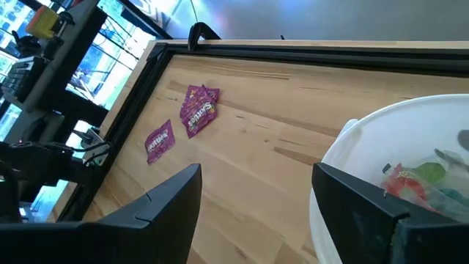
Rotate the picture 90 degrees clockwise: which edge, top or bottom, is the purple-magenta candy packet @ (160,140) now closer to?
top
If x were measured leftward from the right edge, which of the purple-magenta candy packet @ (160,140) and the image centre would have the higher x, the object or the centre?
the object
